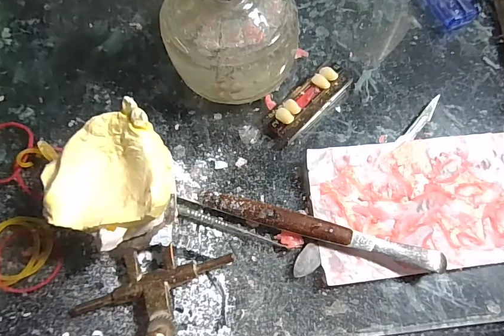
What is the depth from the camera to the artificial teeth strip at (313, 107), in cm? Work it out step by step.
Opposite edges: (267, 136), (345, 72)
Real size across the view ≈ 6.2 cm
Size in the image = √((345 − 267)² + (136 − 72)²) = 101 px
Focal length ≈ 340 px
Distance from the camera = focal length × real size / size in the image = 340 × 6.2 / 101 = 20.9 cm
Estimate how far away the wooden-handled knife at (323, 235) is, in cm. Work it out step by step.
Opposite edges: (202, 198), (446, 264)
Real size across the view ≈ 13.5 cm
Size in the image = √((446 − 202)² + (264 − 198)²) = 253 px
Distance from the camera = focal length × real size / size in the image = 340 × 13.5 / 253 = 18.1 cm
